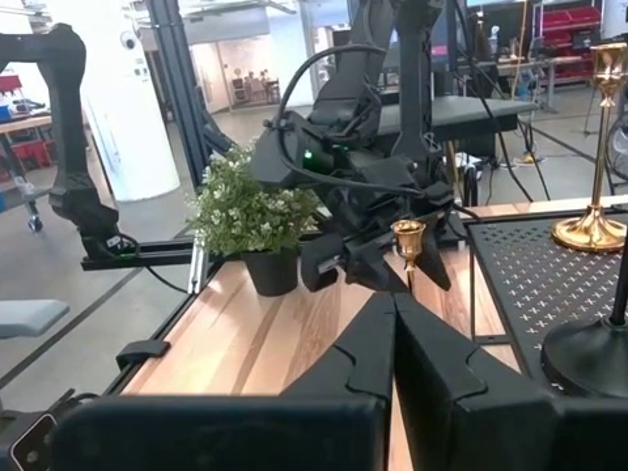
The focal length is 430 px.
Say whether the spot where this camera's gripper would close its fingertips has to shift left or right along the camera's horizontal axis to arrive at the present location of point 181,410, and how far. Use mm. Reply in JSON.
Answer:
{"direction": "left", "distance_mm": 32}

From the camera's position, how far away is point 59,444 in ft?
0.120

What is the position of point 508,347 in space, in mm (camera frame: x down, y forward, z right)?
(124, 451, 215)

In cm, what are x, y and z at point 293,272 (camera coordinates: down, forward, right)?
(5.6, 64.7, -2.9)

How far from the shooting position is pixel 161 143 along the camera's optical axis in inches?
151.32

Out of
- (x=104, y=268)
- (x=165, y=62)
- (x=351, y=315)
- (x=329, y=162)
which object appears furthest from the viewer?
(x=104, y=268)

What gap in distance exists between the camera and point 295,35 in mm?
4522

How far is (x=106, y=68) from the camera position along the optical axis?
3630 mm

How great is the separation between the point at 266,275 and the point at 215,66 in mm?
4518

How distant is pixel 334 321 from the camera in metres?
0.560

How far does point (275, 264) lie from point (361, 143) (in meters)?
0.231

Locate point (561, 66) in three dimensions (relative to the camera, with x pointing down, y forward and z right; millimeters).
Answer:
(-2109, 4998, 3080)

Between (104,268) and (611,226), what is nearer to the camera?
(611,226)

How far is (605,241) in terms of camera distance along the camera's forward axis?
1.119 feet

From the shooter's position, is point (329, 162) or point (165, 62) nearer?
point (329, 162)

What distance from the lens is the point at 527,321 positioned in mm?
272

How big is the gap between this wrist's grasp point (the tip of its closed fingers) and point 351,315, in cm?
46.5

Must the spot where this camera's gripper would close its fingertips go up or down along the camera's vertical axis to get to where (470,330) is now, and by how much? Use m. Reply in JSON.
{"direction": "down", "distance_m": 0.094}

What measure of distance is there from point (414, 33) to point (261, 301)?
0.430 m

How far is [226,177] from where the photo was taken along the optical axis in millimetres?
563

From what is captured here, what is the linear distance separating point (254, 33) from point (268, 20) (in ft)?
0.661

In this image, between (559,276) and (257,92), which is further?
(257,92)

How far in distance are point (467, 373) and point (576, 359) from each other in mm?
199

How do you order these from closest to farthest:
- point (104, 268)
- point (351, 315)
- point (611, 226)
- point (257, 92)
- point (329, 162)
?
1. point (611, 226)
2. point (329, 162)
3. point (351, 315)
4. point (104, 268)
5. point (257, 92)

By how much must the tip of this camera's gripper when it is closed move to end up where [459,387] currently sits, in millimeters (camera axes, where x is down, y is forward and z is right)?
(2, -50, 0)

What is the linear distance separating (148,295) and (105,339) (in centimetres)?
42.3

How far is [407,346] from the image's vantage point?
79 millimetres
